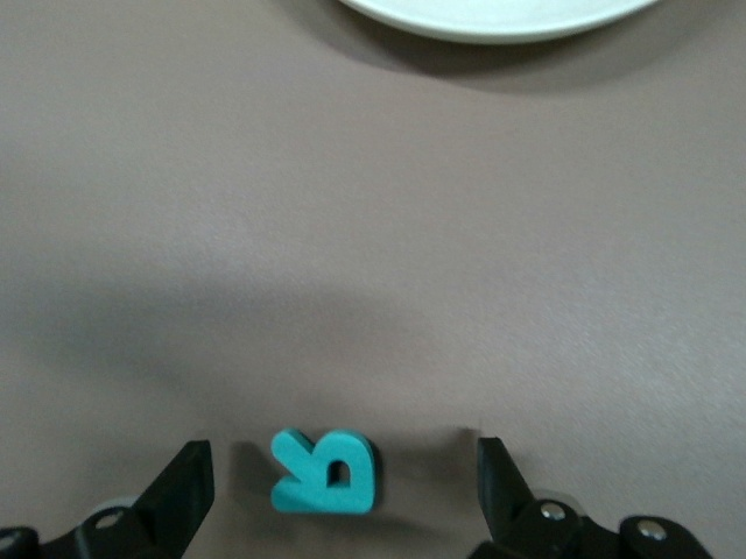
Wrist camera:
> The plate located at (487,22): lateral and vertical shift needed to align the TCP?
Right: 4.9 cm; up: 14.7 cm.
> How far is the small blue letter from where the fingertips are?
Approx. 2.0 cm.
> What's the distance to the plate from the camera position?
Approx. 15.0 cm.
